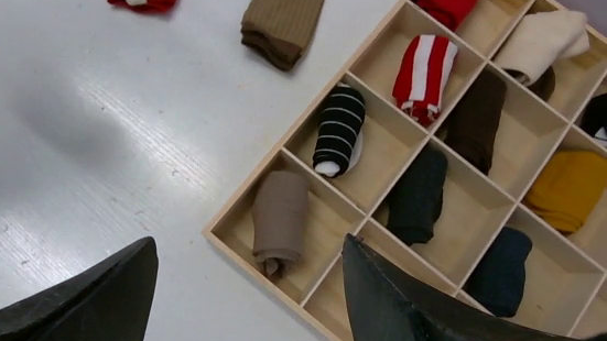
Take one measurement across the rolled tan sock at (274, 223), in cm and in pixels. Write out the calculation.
True size ≈ 5.1 cm
Opposite edges: (253, 223), (306, 223)
Size in pixels = 306 - 253 = 53 px
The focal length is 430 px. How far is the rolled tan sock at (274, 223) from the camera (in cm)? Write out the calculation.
Distance = focal length · true size / size in pixels = 430 · 5.1 / 53 = 41.4 cm
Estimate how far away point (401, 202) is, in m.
0.423
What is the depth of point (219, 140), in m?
0.474
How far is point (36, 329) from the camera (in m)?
0.075
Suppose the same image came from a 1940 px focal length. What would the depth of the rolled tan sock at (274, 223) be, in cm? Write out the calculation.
Distance = focal length · true size / size in pixels = 1940 · 5.1 / 53 = 186.7 cm
